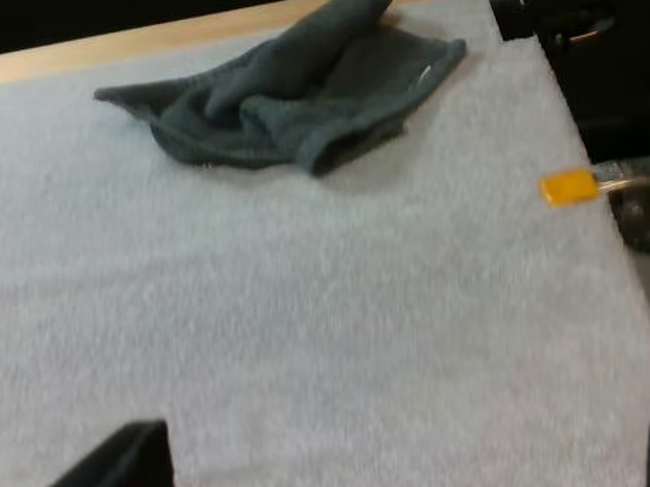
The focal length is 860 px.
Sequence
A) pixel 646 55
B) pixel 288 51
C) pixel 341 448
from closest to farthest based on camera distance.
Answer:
pixel 341 448 < pixel 288 51 < pixel 646 55

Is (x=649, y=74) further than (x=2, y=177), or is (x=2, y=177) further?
(x=649, y=74)

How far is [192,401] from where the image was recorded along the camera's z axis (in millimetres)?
512

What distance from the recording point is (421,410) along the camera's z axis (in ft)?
1.568

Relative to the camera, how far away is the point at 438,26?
72.3cm

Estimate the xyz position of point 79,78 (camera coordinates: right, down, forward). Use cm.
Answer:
(-21.3, -14.4, 76.5)

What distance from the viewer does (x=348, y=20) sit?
0.672 m

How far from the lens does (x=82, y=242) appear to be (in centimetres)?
62.0

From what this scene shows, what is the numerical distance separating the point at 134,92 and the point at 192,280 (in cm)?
19.1

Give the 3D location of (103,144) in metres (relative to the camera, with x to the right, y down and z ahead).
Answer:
(-0.175, -0.078, 0.693)

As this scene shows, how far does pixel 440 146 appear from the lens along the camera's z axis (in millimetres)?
625

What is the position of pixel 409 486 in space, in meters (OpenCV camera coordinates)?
(0.044, 0.127, 0.449)

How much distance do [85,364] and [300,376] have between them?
0.140 meters

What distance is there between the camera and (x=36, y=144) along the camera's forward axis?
70.8cm

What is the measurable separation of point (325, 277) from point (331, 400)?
0.094 m

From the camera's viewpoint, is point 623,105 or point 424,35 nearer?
point 424,35

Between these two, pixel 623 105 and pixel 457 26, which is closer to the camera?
pixel 457 26

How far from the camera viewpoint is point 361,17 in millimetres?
676

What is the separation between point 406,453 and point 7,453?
23.4cm

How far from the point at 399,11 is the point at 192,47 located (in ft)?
0.601

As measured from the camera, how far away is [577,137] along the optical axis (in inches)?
24.06

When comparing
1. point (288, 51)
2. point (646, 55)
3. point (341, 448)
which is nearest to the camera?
point (341, 448)

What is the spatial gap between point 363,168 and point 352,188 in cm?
2.2
